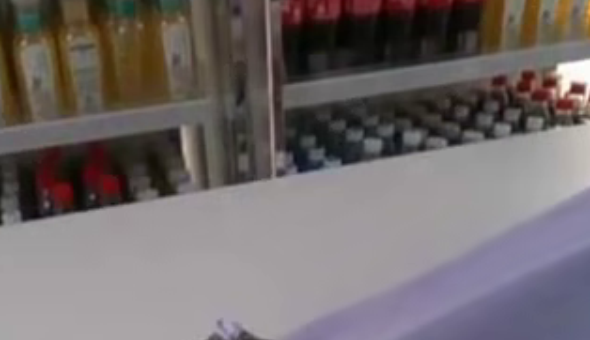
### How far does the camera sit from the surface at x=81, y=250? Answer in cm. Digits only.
38.3

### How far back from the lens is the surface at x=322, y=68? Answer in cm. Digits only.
107.4

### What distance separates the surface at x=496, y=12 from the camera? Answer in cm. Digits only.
117.9

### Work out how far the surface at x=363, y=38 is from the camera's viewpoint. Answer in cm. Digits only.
108.6

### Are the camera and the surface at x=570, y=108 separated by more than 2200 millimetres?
nope

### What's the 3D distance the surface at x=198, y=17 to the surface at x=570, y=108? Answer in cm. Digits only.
76.2

